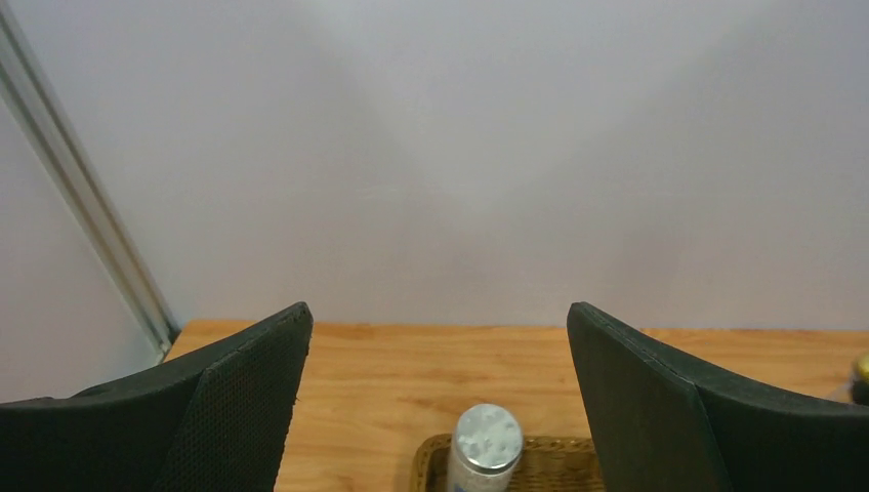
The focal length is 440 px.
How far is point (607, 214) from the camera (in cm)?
55.4
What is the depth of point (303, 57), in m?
0.45
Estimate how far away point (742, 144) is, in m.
0.49
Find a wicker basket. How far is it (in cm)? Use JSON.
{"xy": [556, 466], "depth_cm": 48.5}
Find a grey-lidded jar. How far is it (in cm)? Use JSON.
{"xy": [487, 436], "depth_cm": 36.9}
